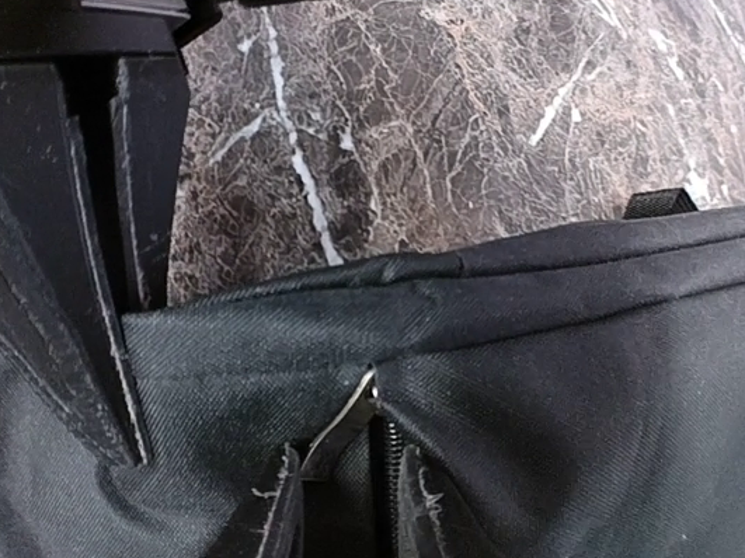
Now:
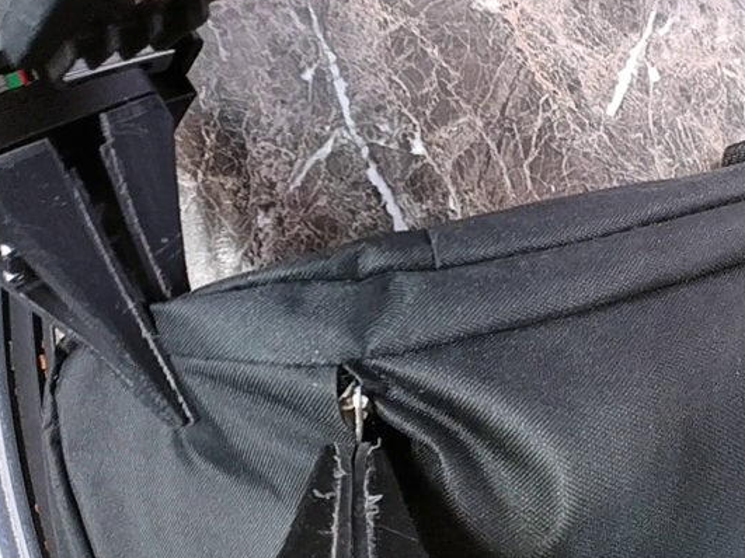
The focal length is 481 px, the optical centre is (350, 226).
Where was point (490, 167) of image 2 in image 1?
[414, 174]
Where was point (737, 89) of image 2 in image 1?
[645, 142]
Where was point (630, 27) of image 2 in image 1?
[562, 67]
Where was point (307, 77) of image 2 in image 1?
[244, 49]
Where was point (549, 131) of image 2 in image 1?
[474, 149]
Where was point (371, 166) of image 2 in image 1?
[297, 153]
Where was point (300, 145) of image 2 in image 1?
[226, 118]
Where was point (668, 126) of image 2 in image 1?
[581, 165]
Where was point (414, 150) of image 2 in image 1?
[343, 145]
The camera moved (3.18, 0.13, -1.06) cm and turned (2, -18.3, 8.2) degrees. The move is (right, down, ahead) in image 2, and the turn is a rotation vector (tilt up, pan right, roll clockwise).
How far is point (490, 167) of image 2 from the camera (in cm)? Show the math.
Match in image 1: (414, 174)
Lens distortion: small
Corrected for the turn = (414, 174) rotated by (-2, 18.3, -8.2) degrees = (574, 166)
Parallax in x = 574 - 490 = 84 px
Pixels from centre = 574 - 350 = 224 px
Depth = (focal length * move right - pixels from centre * move ahead) / parallax = (481 * 3.18 - 224 * (-1.06)) / 84 = (1529.58 - (-237.44)) / 84 = 1767.02 / 84 = 21.0 cm
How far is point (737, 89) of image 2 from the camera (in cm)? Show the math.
Match in image 1: (645, 142)
Lens distortion: too large to triangulate
Depth: about 20.6 cm
